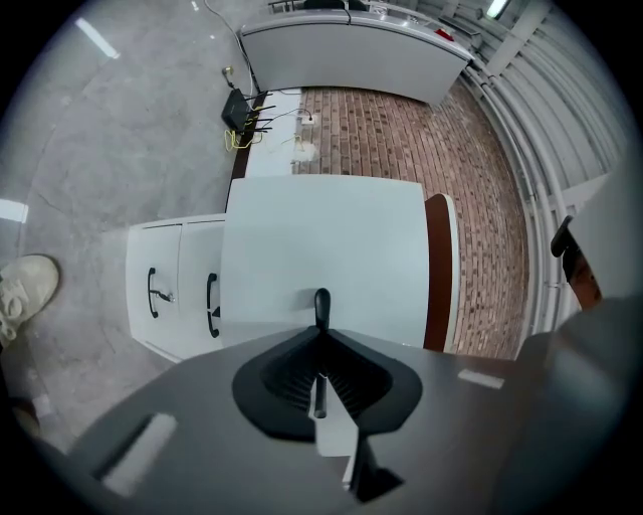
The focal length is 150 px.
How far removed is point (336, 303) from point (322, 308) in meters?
0.02

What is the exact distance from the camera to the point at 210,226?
0.24 meters

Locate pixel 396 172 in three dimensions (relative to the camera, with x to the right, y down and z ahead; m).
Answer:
(0.465, -0.522, 0.817)

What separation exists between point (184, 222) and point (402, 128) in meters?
1.37

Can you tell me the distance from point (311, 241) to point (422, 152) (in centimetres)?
123.2

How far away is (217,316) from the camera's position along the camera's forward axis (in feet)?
0.67

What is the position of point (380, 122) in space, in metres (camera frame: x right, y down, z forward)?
(0.426, -0.972, 0.845)

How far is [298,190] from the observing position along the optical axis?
0.13 m

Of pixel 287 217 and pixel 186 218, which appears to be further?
pixel 186 218

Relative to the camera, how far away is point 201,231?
24.0 cm

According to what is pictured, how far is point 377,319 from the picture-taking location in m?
0.12

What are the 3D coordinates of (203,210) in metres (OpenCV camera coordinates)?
(-0.555, -0.215, 0.594)

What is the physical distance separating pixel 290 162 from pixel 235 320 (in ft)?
3.12

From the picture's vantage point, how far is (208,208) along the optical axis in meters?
0.63

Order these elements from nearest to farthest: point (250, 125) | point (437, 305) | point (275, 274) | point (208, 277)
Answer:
1. point (275, 274)
2. point (437, 305)
3. point (208, 277)
4. point (250, 125)

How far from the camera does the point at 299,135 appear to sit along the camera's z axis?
844 mm

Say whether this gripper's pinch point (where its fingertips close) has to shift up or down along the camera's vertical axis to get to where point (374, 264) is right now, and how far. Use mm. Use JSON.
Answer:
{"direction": "up", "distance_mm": 47}

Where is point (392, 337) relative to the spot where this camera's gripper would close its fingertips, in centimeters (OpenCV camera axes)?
(5.7, 2.1, 1.3)

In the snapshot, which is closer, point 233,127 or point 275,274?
point 275,274

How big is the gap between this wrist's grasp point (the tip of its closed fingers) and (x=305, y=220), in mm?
89

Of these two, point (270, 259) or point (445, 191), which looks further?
point (445, 191)

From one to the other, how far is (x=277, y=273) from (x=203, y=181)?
77.0 centimetres

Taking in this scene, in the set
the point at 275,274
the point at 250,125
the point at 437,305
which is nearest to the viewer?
the point at 275,274

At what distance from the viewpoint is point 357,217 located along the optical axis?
0.418 feet

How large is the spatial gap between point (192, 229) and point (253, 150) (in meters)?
0.84

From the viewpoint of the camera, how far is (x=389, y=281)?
125 mm

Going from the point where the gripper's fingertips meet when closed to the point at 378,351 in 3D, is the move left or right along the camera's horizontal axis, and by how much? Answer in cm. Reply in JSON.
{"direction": "right", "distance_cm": 2.3}
